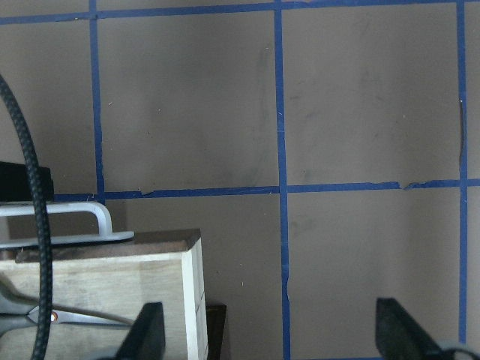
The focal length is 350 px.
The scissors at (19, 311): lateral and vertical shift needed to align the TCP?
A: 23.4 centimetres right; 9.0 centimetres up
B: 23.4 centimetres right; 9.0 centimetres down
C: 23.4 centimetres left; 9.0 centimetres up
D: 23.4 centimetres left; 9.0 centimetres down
D
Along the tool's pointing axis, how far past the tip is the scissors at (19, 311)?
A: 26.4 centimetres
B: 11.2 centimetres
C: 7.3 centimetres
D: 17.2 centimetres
D
